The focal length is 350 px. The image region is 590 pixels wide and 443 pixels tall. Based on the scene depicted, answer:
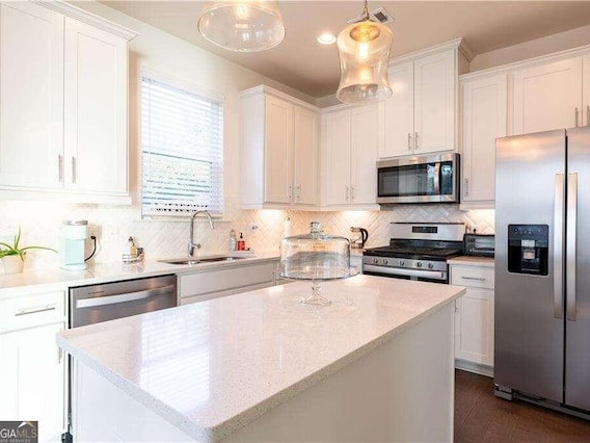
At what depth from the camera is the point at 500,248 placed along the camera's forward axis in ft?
7.99

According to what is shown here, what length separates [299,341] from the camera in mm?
1033

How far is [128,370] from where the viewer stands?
836mm

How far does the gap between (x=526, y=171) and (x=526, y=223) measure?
13.8 inches

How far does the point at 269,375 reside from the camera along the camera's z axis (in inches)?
31.9

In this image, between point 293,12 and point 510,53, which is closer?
point 293,12

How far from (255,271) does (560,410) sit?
2.35m

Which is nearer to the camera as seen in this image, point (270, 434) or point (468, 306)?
point (270, 434)

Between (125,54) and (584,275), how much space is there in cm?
330

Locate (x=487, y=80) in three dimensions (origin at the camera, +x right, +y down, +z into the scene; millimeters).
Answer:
(1655, -1208, 2990)

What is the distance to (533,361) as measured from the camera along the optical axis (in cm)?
230

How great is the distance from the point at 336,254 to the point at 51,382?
1656 mm

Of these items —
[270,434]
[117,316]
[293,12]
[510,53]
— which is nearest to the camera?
[270,434]

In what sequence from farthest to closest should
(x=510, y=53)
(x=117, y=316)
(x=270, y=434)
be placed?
(x=510, y=53) → (x=117, y=316) → (x=270, y=434)

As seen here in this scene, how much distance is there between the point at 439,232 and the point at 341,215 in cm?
127

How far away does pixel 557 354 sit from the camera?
2.20 m

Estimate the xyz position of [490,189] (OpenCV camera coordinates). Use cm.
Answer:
(167, -27, 297)

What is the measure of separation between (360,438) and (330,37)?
9.75 feet

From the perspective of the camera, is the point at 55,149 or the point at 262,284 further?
the point at 262,284

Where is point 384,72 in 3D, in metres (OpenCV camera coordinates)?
(0.41, -0.67, 1.58)

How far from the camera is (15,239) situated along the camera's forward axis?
2.23 metres

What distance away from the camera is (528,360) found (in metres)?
2.32

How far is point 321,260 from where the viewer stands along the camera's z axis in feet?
5.64
